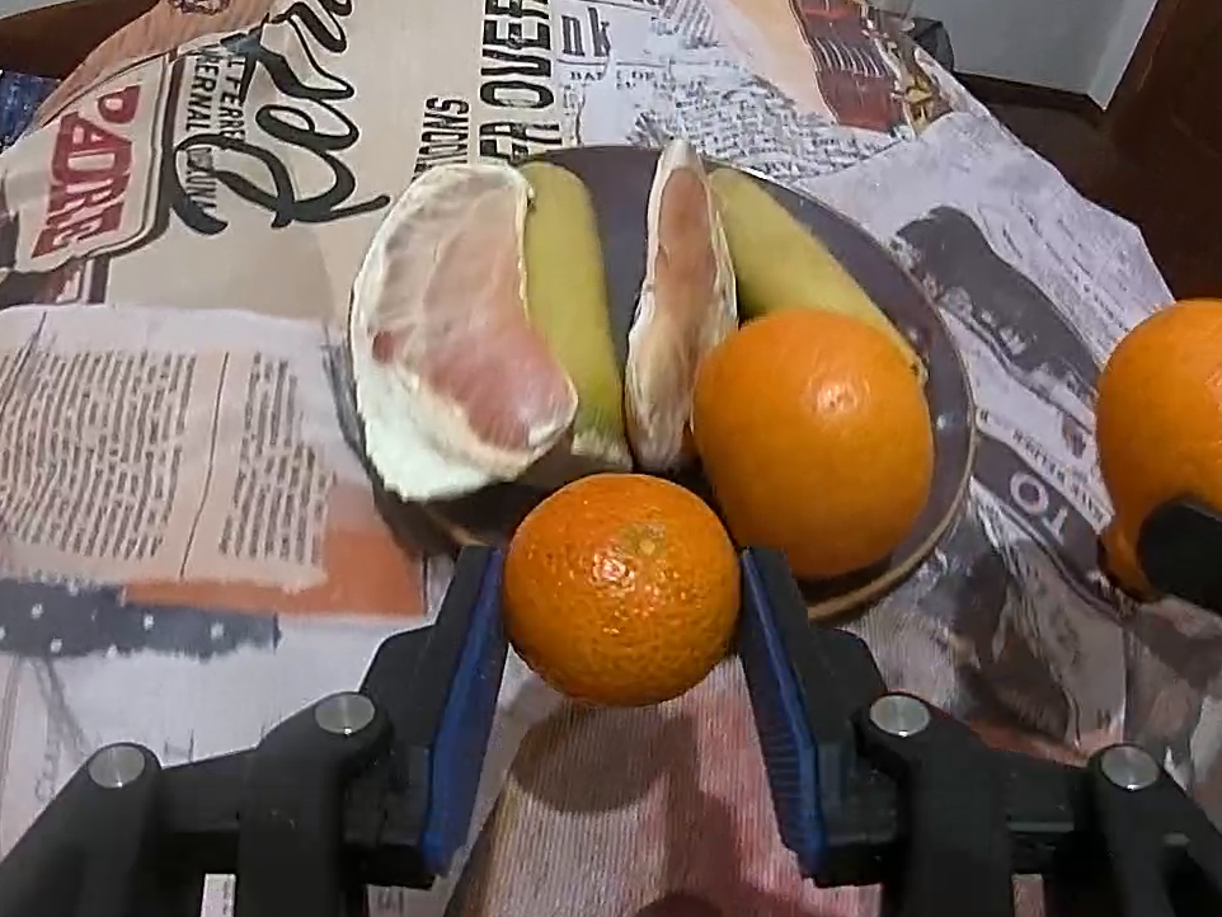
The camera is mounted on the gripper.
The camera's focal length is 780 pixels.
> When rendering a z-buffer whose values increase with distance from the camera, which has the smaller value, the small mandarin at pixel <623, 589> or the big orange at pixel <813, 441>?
The small mandarin.
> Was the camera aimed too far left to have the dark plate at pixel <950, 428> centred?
Yes.
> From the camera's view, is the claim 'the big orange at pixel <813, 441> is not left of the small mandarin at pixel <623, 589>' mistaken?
No.
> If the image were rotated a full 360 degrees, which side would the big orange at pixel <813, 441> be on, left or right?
Right.
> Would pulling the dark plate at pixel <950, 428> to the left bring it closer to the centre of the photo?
Yes.
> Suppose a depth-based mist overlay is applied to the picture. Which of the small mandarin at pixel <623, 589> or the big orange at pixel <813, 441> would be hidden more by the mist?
The big orange.
